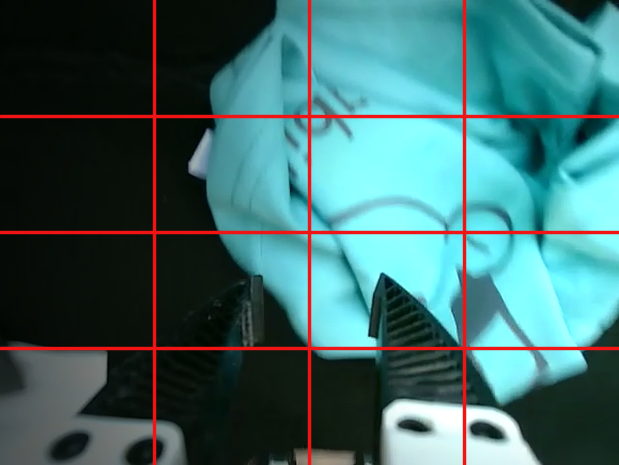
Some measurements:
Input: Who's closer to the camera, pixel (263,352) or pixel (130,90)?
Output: pixel (130,90)
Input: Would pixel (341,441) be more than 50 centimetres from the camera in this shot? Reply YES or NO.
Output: NO.
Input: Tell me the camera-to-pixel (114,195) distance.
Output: It's roughly 18.7 centimetres from the lens.
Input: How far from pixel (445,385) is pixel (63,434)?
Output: Approximately 6.9 centimetres.
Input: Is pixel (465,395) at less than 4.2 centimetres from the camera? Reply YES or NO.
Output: NO.
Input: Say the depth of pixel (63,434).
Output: Depth: 7.2 centimetres.
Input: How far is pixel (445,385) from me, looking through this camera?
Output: Its depth is about 8.8 centimetres.
